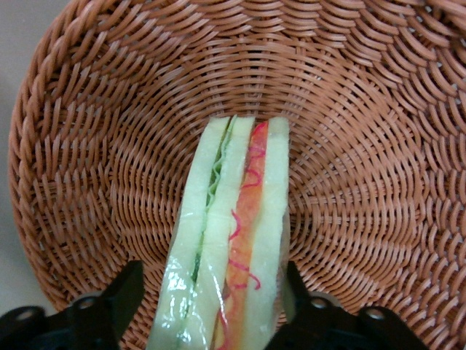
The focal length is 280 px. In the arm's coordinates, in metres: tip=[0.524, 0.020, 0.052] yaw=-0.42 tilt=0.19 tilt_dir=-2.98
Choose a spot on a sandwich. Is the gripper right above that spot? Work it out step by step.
Sandwich: at (233, 219)
Where the gripper would land: (214, 269)
Offset right in the picture: about 0.016 m
Offset up in the picture: about 0.041 m
Picture right, in the arm's axes = (cos(yaw), sin(yaw)) = (cos(-0.42), sin(-0.42)) = (0.913, -0.408)
Picture up, in the arm's axes = (-sin(yaw), cos(yaw)) = (0.408, 0.913)
Move = offset right * picture right + offset up * picture up = 0.016 * (0.913, -0.408) + 0.041 * (0.408, 0.913) = (0.031, 0.031) m
New position = tip + move = (0.524, 0.020) + (0.031, 0.031) = (0.555, 0.051) m
Length of the move = sqrt(0.031^2 + 0.031^2) = 0.044 m
Lined up (within 0.02 m)? 0.044 >= 0.02, so no
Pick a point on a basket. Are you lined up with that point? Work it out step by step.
Basket: at (109, 146)
Where the gripper would land: (214, 269)
Offset right in the picture: about -0.082 m
Offset up in the picture: about 0.064 m
Picture right, in the arm's axes = (cos(yaw), sin(yaw)) = (cos(-0.42), sin(-0.42)) = (0.913, -0.408)
Picture up, in the arm's axes = (-sin(yaw), cos(yaw)) = (0.408, 0.913)
Move = offset right * picture right + offset up * picture up = -0.082 * (0.913, -0.408) + 0.064 * (0.408, 0.913) = (-0.049, 0.092) m
New position = tip + move = (0.524, 0.020) + (-0.049, 0.092) = (0.475, 0.112) m
Length of the move = sqrt((-0.049)^2 + 0.092^2) = 0.104 m
Lined up (within 0.02 m)? 0.104 >= 0.02, so no
